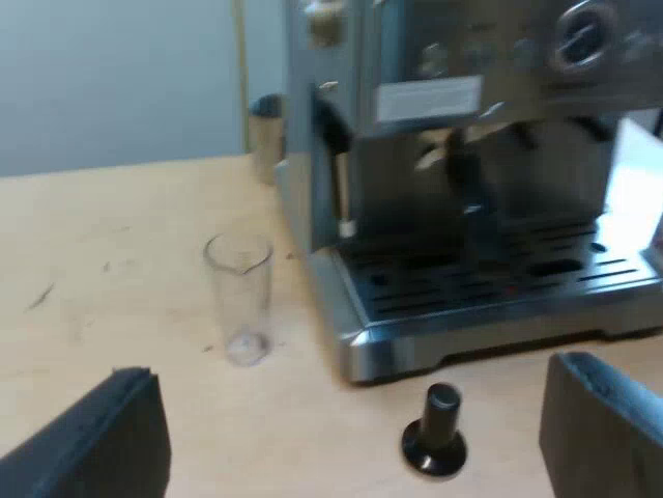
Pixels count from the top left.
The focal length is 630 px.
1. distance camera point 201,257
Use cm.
65.8 cm
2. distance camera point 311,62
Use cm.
48.8 cm
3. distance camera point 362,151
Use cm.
52.2 cm
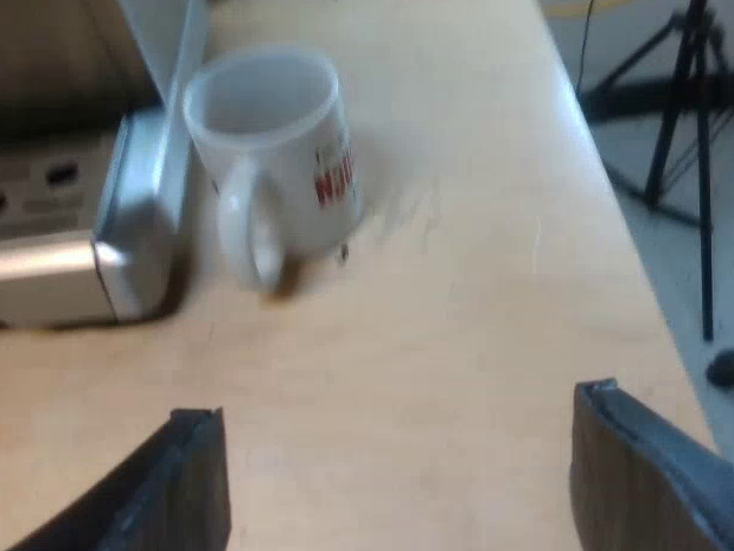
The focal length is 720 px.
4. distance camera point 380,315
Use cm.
39.8 cm
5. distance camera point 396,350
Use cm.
38.2 cm
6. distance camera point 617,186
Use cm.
155.8 cm
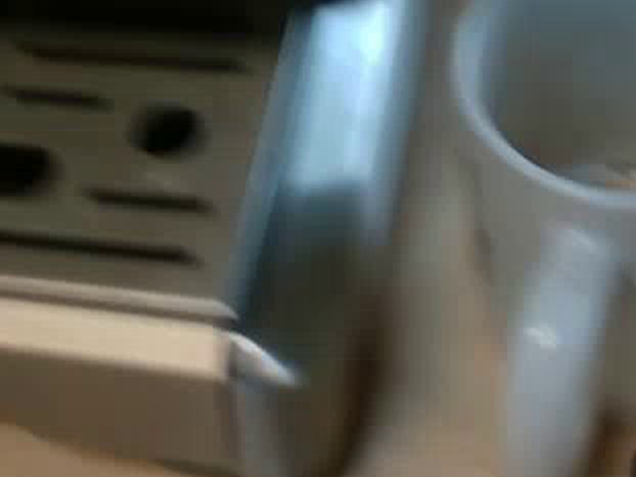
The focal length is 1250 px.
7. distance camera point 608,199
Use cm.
27.1 cm
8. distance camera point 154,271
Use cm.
31.9 cm
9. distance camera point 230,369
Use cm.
30.8 cm
